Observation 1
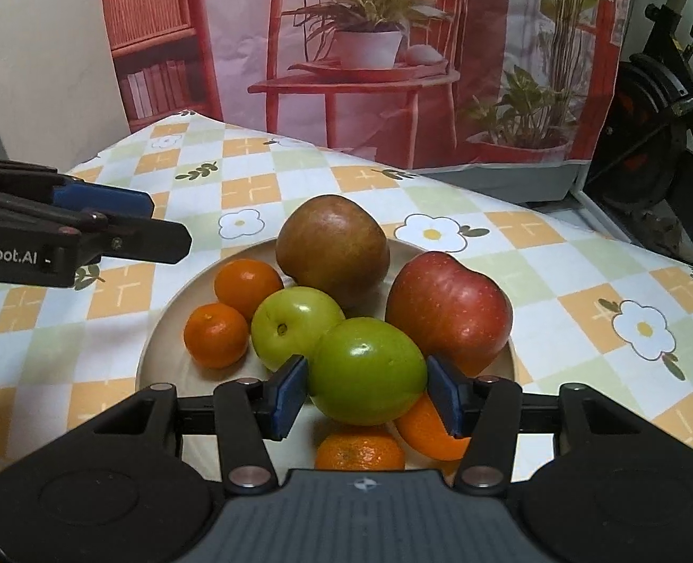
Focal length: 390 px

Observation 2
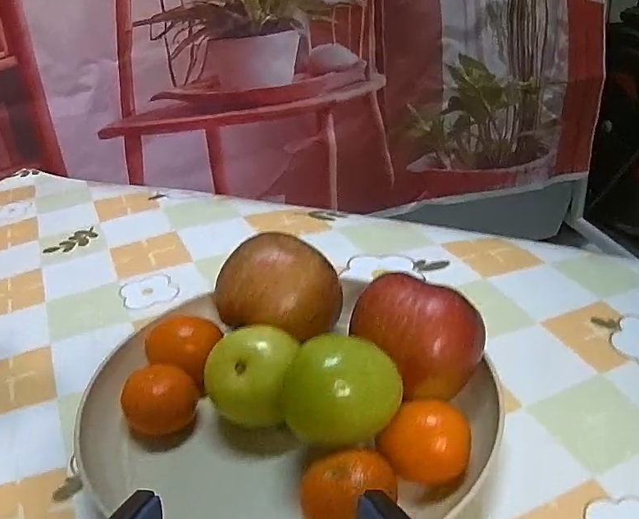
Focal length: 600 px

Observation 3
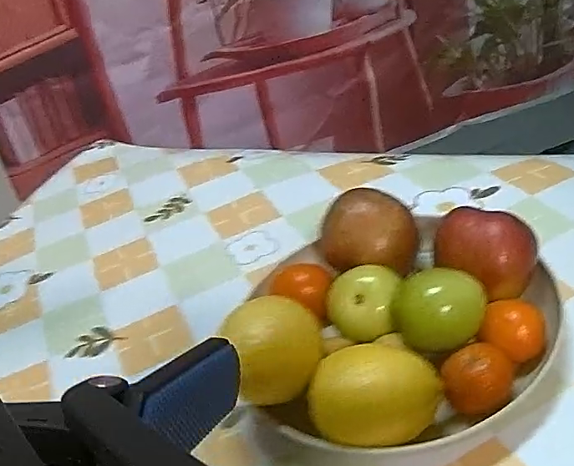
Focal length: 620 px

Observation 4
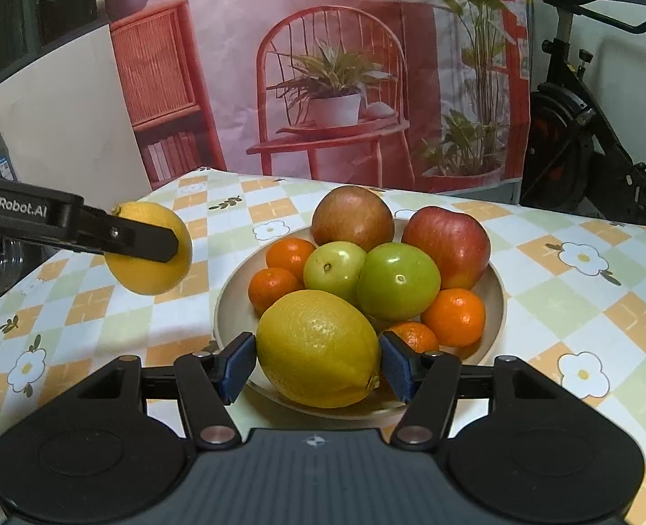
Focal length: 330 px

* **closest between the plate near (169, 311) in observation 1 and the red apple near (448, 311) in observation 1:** red apple
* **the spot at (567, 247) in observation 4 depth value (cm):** 26.4
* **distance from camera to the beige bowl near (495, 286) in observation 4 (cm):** 20.2
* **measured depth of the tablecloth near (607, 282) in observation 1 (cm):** 25.7
